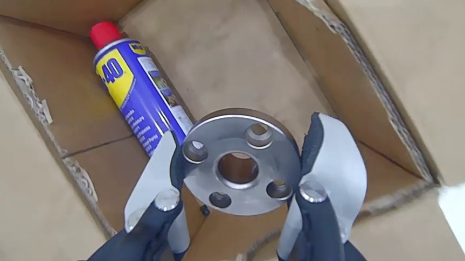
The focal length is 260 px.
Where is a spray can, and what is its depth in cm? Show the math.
Position in the image: (129, 74)
Opposite edges: (112, 98), (158, 70)
Apparent size = sqrt((158 - 112)**2 + (98 - 70)**2) = 54 px
True size ~ 6.1 cm
Depth = focal length * true size / apparent size = 260 * 6.1 / 54 = 29.4 cm
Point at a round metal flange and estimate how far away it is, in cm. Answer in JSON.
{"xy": [242, 163], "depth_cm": 11.6}
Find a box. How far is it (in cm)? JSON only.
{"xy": [412, 1], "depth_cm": 13.7}
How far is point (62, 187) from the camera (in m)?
0.206
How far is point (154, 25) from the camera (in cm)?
33.1
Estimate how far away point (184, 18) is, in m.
0.322
